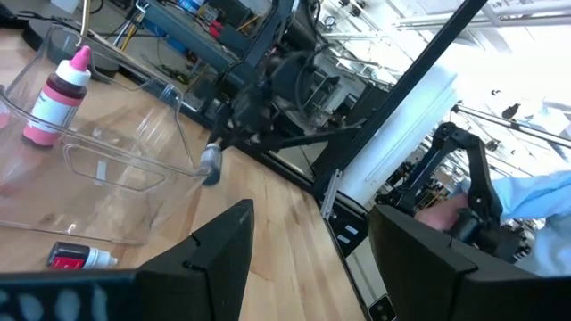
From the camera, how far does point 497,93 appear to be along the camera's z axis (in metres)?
3.76

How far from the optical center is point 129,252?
263 millimetres

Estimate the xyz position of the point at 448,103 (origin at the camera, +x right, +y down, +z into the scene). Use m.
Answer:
(2.028, -0.765, 3.629)

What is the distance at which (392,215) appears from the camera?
9.2 centimetres

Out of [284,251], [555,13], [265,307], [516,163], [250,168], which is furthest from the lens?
[516,163]

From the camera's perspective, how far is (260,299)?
0.32m

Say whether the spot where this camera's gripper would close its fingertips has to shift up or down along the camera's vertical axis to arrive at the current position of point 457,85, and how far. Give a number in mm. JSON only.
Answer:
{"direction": "up", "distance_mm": 1012}

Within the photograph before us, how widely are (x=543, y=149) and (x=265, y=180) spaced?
430.6cm

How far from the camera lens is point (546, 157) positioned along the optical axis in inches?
139.49

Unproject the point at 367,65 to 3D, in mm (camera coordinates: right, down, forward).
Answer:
(1138, -1421, 4141)

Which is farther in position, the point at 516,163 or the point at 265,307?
the point at 516,163

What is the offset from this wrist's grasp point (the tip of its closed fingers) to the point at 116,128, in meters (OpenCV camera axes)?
(-0.257, -0.070, 0.304)

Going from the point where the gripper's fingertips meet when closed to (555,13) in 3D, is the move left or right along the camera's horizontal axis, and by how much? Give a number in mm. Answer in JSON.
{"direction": "right", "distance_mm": 2534}

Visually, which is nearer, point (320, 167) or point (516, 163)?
point (320, 167)

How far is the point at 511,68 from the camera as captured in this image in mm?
3420

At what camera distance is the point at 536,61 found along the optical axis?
3151 mm

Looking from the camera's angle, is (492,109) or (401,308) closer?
(401,308)

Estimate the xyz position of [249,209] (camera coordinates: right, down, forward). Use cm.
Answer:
(-1.3, 1.5, 9.4)

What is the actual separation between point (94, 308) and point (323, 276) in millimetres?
477

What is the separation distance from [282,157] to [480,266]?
2.530 feet

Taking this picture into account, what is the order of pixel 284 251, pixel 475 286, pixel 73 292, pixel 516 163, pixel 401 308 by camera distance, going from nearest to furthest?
pixel 73 292 < pixel 475 286 < pixel 401 308 < pixel 284 251 < pixel 516 163

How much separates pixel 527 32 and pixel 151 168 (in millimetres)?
4151

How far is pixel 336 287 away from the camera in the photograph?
0.47 m

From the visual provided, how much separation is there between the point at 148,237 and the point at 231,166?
33.2 cm

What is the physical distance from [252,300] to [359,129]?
1.914ft

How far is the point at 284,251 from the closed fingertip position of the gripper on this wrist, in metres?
0.36

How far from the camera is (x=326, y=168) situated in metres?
0.82
